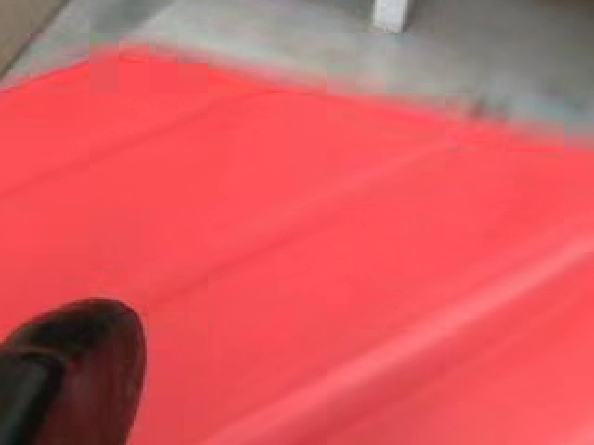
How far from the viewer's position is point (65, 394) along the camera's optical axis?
0.239 feet

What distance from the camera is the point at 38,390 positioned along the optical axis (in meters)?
0.069

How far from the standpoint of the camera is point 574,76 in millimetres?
870

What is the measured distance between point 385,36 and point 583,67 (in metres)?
0.234

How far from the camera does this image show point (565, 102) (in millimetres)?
847

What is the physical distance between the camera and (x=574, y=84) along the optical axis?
0.864 metres

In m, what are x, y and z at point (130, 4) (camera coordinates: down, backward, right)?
(-0.252, -0.910, -0.194)

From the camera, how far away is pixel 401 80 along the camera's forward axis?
0.855m

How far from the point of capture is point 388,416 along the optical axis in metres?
0.170

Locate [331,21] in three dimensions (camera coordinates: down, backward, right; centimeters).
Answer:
(-23.5, -90.6, 4.0)

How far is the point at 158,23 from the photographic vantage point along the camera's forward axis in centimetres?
89.3

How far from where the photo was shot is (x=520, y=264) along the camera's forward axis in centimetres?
20.1

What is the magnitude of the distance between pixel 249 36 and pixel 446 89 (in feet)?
0.765

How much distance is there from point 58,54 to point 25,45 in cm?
3.6

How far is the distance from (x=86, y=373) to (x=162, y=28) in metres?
0.854

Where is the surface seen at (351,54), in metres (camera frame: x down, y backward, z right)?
(-0.190, -0.875, 0.062)
